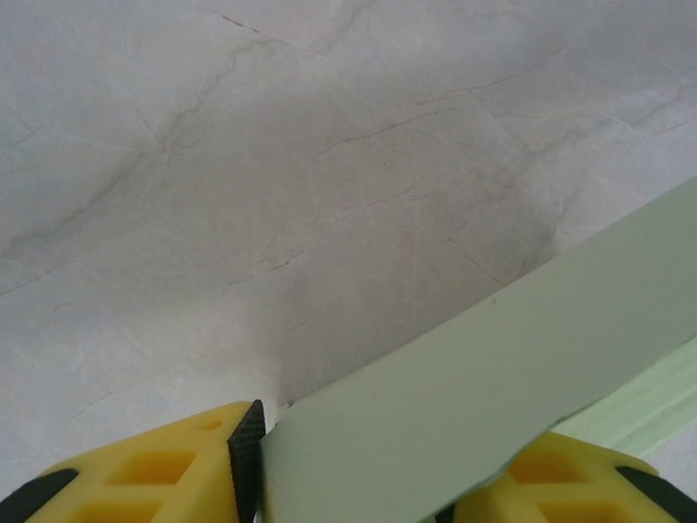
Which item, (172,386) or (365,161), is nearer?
(172,386)

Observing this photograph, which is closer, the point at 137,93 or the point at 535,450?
the point at 535,450

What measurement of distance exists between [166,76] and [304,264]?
0.10 m

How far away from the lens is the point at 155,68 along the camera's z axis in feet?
0.62

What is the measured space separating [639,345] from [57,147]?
21.1 centimetres

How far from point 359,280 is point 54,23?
0.17m

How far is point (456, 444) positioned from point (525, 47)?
22.3 centimetres

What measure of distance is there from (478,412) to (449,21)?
8.24 inches

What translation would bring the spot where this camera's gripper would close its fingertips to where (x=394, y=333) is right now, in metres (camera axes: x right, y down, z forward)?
(0.023, -0.003, 0.102)

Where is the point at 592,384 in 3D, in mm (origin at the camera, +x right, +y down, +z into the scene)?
(37, 18, 62)

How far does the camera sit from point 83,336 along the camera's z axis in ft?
0.57

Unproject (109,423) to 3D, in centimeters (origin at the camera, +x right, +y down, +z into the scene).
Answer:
(-9.5, 6.6, 17.3)

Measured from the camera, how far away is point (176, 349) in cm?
18.0

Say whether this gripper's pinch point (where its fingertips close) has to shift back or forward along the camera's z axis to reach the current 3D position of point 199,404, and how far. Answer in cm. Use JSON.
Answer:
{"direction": "forward", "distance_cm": 8.7}

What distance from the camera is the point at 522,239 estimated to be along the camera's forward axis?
20.9cm

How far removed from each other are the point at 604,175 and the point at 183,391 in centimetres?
22.9

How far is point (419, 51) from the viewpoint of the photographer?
209 millimetres

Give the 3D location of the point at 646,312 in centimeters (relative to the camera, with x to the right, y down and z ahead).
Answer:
(5.0, 0.8, 6.9)

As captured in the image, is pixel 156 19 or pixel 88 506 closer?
pixel 88 506

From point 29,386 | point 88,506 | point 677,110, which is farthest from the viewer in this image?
point 677,110

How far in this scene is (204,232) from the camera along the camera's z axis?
0.19 meters

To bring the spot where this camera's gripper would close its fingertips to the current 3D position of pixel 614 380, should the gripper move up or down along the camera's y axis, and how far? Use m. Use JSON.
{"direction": "up", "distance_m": 0.018}

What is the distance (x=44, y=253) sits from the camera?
17.5 cm

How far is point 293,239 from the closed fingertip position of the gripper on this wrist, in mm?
111

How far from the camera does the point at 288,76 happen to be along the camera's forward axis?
19.8 centimetres

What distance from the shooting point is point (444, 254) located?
202 millimetres

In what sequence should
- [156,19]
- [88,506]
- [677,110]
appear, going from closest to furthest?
[88,506], [156,19], [677,110]
